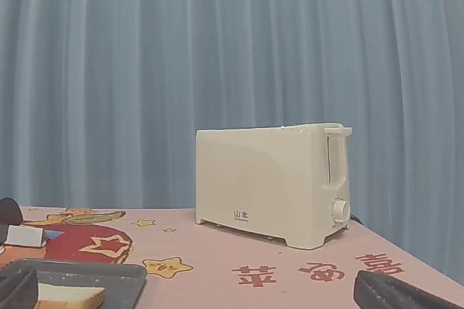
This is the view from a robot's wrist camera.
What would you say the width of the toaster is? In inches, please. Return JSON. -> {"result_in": 5.8}
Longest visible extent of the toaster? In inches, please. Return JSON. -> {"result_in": 9.2}
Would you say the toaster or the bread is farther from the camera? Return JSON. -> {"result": "toaster"}
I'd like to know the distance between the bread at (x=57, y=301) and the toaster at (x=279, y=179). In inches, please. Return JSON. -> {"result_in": 12.0}
